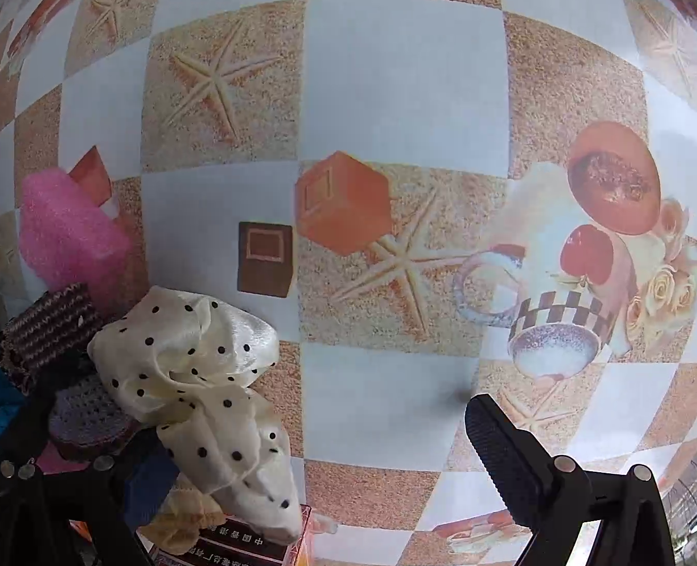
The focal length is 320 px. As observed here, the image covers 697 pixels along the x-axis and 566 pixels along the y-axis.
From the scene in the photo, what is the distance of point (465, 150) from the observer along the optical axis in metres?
0.087

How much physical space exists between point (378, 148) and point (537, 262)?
0.064 m

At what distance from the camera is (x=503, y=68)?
0.249 feet

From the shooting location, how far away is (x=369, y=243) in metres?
0.099

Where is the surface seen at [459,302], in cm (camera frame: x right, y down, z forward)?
(3.7, 0.6, 10.2)

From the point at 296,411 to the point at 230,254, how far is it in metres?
0.069

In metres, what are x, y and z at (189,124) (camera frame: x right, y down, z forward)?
(-0.055, -0.058, 0.093)

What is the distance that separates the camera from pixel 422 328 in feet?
0.348

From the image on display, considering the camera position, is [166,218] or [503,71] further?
[166,218]

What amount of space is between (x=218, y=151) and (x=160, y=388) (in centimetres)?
7.7

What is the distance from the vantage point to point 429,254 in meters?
0.098

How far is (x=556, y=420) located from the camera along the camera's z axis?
11.2cm

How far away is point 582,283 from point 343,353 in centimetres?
9.3

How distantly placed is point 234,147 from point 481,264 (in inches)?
3.53

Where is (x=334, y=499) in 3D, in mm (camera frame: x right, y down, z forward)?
(-6, 116, 142)

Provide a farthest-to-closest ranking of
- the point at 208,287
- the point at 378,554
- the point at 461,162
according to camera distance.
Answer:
the point at 378,554 > the point at 208,287 > the point at 461,162

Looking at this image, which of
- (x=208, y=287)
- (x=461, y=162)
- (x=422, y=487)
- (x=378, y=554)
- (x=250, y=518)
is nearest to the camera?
(x=250, y=518)

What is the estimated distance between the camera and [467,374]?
0.109 m

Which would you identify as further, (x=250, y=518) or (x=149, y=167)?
(x=149, y=167)

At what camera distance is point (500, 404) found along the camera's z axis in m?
0.112

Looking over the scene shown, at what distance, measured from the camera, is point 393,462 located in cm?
12.7

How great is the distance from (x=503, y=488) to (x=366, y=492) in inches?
3.39

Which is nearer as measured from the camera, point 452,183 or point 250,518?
point 250,518
